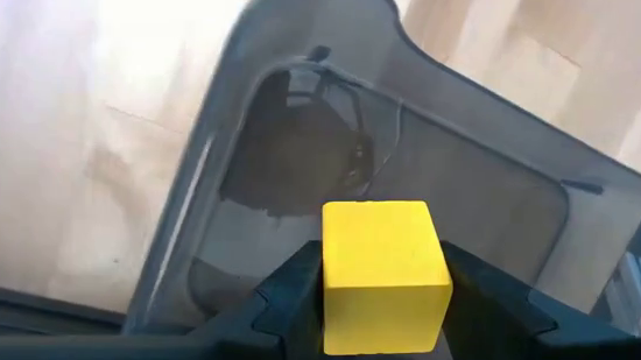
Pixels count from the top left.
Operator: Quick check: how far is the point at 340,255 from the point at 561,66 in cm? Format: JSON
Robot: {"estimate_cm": 16.0}
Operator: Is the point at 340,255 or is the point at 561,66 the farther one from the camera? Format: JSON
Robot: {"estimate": "point at 561,66"}
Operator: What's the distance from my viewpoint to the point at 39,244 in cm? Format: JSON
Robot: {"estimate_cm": 15.3}
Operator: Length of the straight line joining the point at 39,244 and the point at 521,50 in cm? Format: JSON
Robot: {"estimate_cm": 22.3}
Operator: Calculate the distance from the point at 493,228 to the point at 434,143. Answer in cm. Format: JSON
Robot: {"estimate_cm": 5.9}
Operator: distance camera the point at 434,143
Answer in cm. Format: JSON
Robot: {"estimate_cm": 17.5}
